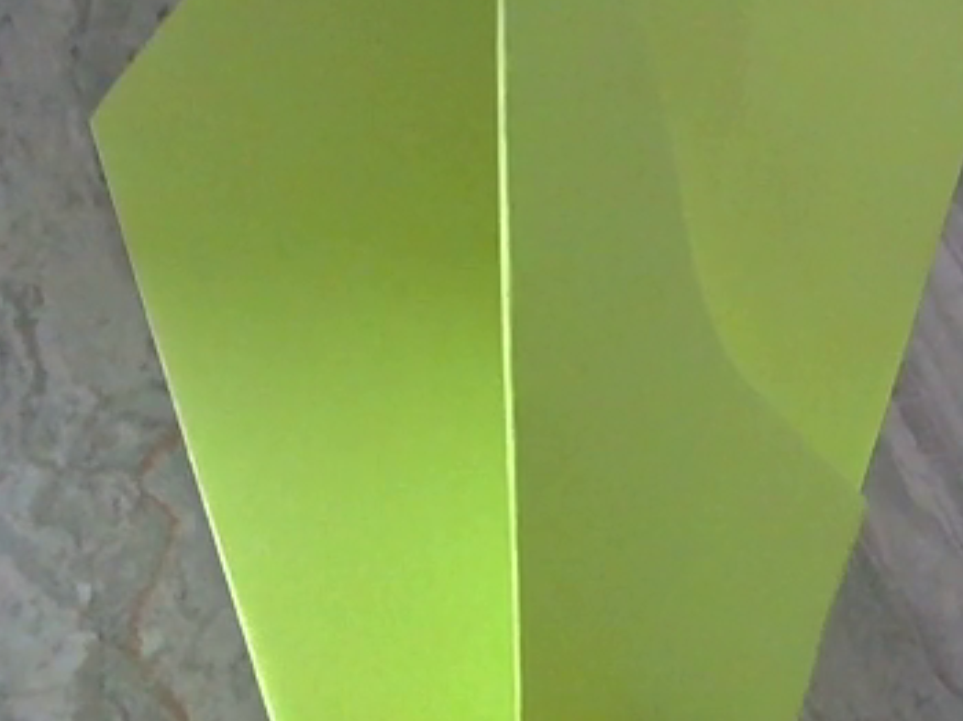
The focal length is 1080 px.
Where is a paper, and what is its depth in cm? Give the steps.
Pixel: (537, 152)
Edges: (119, 207), (876, 431)
Apparent size = √((876 - 119)² + (431 - 207)²) = 789 px
Physical size ≈ 8.9 cm
Depth = focal length × physical size / apparent size = 1080 × 8.9 / 789 = 12.2 cm
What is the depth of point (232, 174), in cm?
11.8
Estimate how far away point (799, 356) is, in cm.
12.5
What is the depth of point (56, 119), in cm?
11.6
